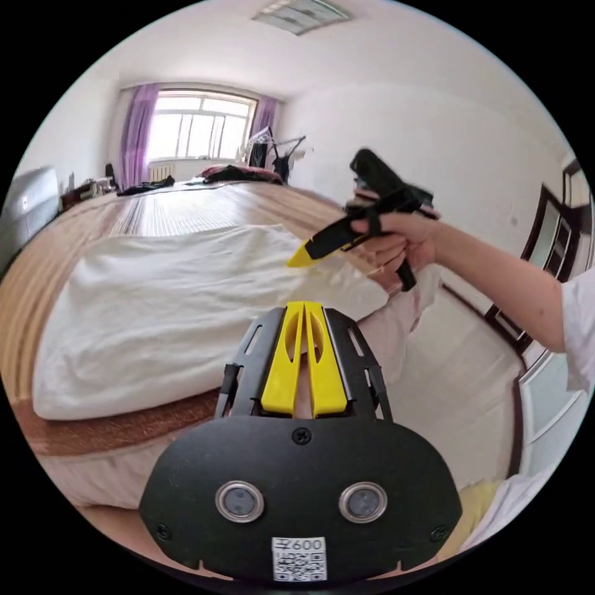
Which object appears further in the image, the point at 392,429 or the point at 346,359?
the point at 346,359

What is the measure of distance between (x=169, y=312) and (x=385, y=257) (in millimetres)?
274

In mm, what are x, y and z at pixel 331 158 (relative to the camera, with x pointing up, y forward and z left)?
(3126, 2996, -658)

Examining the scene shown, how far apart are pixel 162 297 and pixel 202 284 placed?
58 millimetres

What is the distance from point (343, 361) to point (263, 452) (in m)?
0.055

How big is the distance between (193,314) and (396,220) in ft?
0.857

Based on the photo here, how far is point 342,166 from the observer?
2909 millimetres

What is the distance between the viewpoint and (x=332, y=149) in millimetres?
2899

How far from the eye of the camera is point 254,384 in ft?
0.227

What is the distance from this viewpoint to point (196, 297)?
20.0cm

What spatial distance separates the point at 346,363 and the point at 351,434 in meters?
0.037

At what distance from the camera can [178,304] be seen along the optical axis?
184 millimetres

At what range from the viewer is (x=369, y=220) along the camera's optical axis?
0.559ft

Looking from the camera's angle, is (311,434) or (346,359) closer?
(311,434)

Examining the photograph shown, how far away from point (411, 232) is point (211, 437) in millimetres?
251

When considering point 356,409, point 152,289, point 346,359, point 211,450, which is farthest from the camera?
point 152,289

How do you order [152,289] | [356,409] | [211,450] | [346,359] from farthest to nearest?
[152,289] → [346,359] → [356,409] → [211,450]

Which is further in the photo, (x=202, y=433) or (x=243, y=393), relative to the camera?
(x=243, y=393)

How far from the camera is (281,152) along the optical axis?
122.69 inches

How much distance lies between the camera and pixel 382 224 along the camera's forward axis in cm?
17.2

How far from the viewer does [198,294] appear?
0.205 metres

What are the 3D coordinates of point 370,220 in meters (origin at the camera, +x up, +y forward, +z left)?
(0.091, 0.170, -0.075)

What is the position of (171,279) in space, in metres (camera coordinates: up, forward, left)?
(0.035, 0.210, 0.188)
